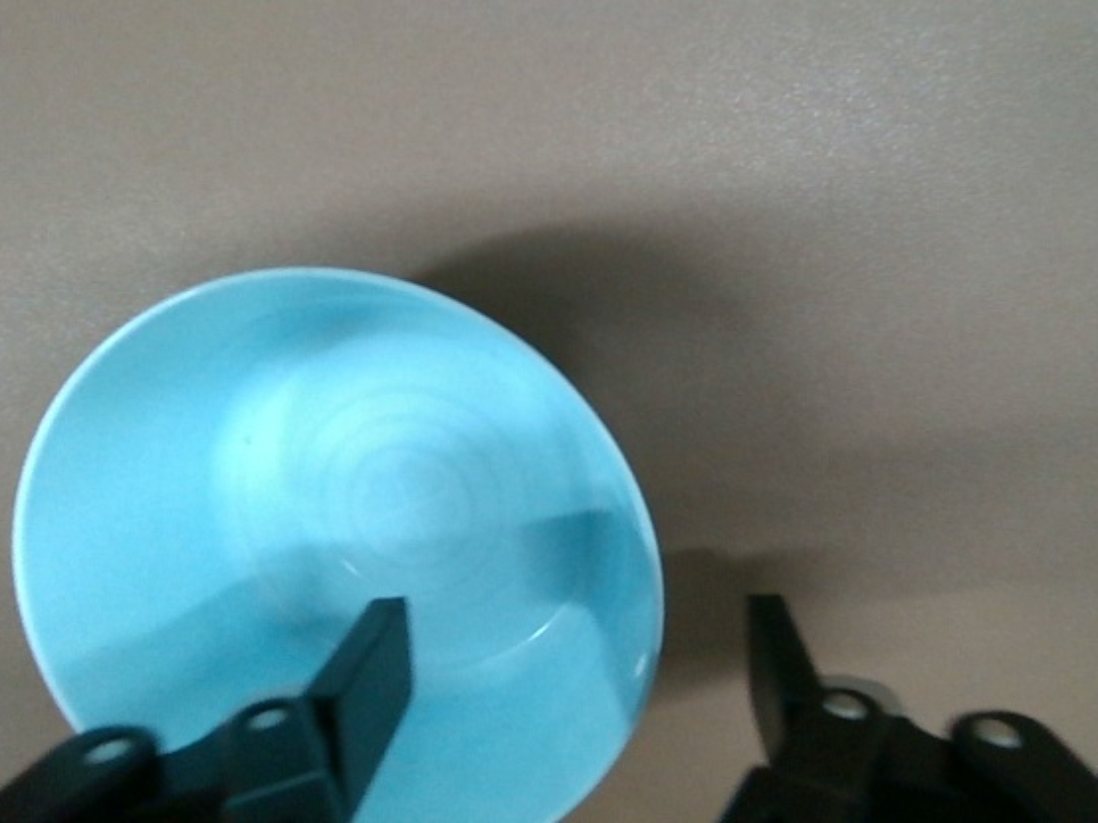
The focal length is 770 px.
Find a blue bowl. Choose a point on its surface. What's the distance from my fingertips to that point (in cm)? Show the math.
Where the fingertips would meet: at (578, 629), depth ≈ 16.4 cm
Blue bowl: at (326, 486), depth ≈ 18.5 cm
Forward = object depth - fingertip depth = 18.5 - 16.4 = 2.1 cm
Right of the fingertips ≈ -6.3 cm
Down from the fingertips ≈ -2.7 cm
Straight-line distance = sqrt(forward^2 + right^2 + down^2) = sqrt(2.1^2 + (-6.3)^2 + (-2.7)^2) = 7.2 cm
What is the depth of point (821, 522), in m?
0.179
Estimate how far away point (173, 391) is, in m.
0.160
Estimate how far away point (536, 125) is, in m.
0.166
